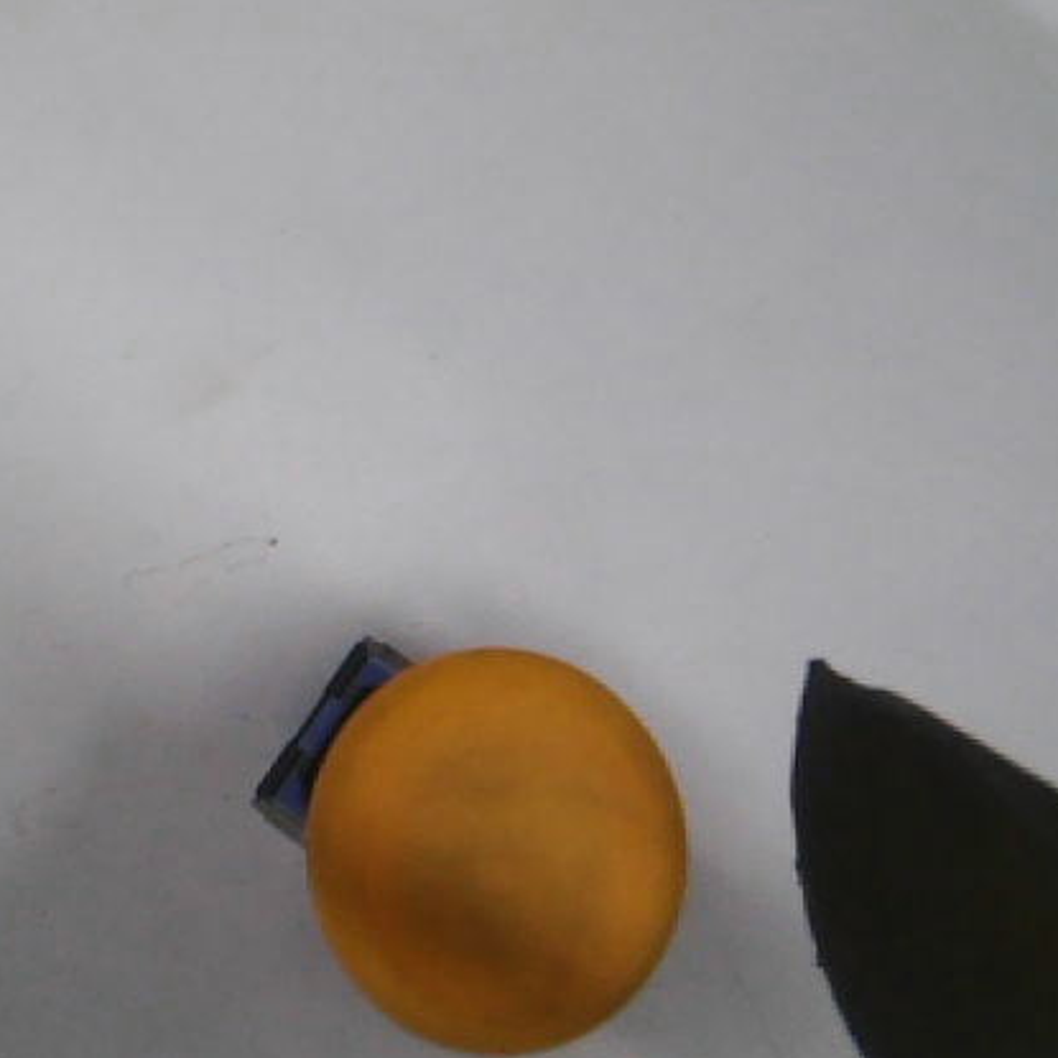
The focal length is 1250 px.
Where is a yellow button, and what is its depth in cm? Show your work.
Pixel: (498, 847)
Edges: (495, 651), (495, 1051)
Size in the image = 1051 − 651 = 400 px
Actual size ≈ 3.8 cm
Distance = focal length × actual size / size in the image = 1250 × 3.8 / 400 = 11.9 cm
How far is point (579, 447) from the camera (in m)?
0.210
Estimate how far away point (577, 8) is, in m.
0.224
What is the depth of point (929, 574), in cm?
21.4
